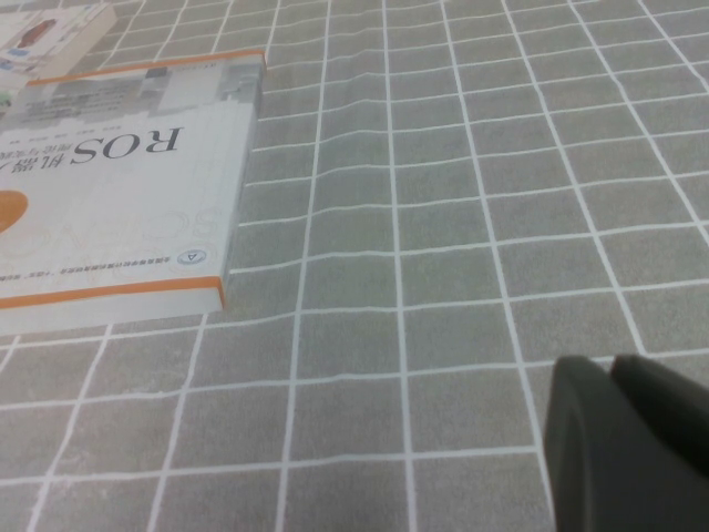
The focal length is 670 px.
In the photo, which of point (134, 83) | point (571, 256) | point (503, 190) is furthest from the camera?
point (134, 83)

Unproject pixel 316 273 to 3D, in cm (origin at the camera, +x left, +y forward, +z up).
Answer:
(1.4, 32.3, 0.0)

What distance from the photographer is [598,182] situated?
0.333m

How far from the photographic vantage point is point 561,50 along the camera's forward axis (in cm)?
43.6

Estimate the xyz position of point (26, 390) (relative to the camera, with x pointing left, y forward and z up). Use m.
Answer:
(0.143, 0.302, -0.053)

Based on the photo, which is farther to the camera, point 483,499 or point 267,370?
point 267,370

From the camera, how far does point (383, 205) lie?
1.155 ft

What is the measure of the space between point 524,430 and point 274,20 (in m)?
0.430

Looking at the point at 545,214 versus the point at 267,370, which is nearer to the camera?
the point at 267,370

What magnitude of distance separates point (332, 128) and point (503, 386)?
0.222 metres

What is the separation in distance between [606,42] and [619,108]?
0.080m

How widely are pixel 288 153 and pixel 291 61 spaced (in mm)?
122

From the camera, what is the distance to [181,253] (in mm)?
326

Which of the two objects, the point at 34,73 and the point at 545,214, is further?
the point at 34,73

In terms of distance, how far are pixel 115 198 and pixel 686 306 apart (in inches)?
11.10

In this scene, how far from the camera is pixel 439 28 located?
0.493 m

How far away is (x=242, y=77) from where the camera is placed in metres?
0.449

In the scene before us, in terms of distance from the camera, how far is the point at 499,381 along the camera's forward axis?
257 mm

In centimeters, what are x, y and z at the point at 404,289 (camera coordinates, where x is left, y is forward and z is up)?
(-2.7, 30.5, -0.7)

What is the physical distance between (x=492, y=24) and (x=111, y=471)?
38.9cm

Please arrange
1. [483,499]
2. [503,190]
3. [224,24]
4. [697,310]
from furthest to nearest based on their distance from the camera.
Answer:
1. [224,24]
2. [503,190]
3. [697,310]
4. [483,499]

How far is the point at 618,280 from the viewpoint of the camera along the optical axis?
284 mm

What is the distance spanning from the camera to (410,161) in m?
0.377
